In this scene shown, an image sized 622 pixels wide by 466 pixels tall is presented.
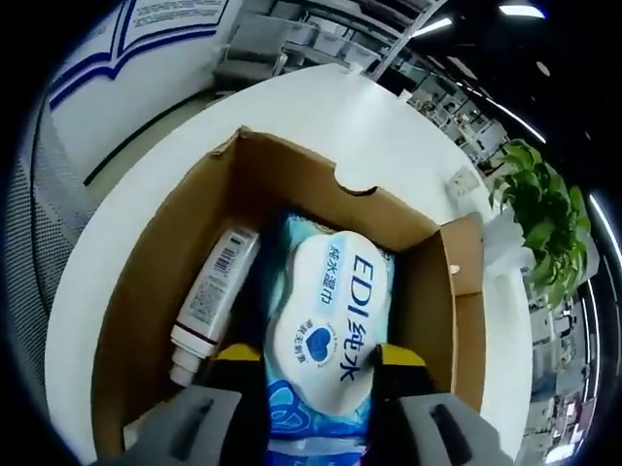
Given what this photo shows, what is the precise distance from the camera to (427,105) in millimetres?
3869

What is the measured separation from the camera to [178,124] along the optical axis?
3.577 feet

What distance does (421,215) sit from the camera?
0.426 ft

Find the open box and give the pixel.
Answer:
[185,282]

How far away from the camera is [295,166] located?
0.113 metres

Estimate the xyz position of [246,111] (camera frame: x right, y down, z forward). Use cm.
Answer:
(-11.6, -21.3, 25.0)

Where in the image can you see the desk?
(321,116)

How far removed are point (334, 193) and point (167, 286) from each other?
0.111 m

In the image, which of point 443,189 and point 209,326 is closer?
point 209,326

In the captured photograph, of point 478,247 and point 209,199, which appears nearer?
point 209,199

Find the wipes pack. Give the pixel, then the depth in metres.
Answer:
(326, 311), 0.097 metres

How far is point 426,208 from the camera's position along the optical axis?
33.1cm

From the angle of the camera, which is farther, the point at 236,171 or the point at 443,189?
the point at 443,189

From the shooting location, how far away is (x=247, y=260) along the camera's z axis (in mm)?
126

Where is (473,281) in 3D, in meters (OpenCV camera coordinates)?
(0.180, 0.038, 0.192)

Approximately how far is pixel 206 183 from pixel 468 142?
628.4 cm

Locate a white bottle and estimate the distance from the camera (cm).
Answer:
[209, 301], 10.5 cm

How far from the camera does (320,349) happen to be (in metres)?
0.087

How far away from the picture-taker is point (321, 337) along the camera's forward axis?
9.0 centimetres

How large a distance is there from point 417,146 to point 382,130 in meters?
0.158

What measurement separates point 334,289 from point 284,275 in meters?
0.027
